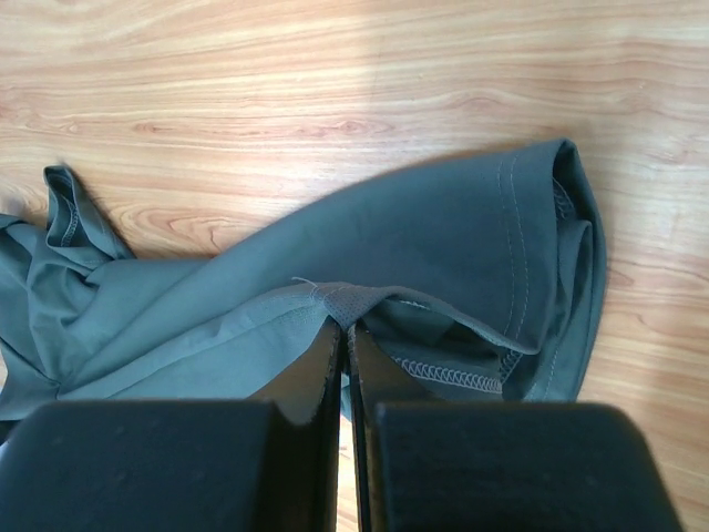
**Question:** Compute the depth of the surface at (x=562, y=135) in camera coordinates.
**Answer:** 0.176 m

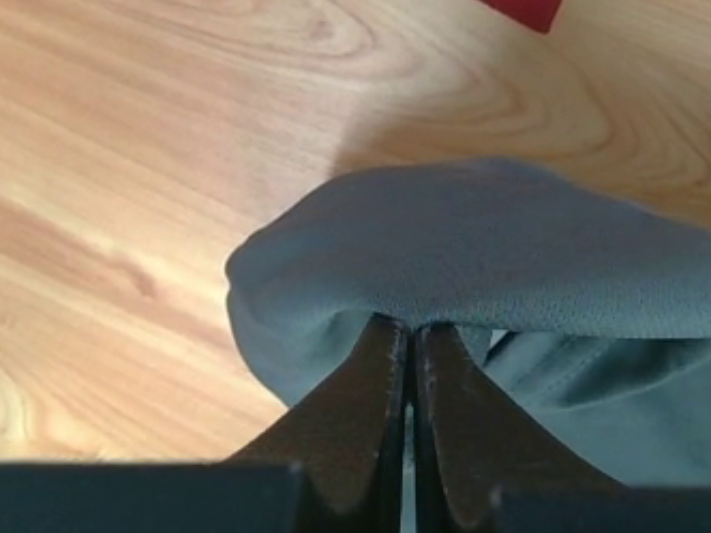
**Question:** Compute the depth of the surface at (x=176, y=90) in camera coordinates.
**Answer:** 0.293 m

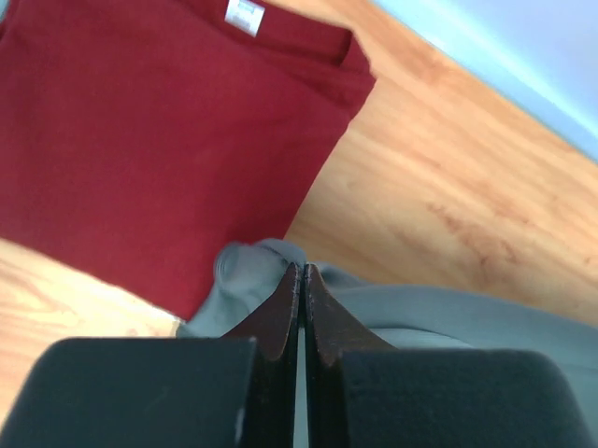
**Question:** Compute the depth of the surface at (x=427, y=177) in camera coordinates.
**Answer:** 0.345 m

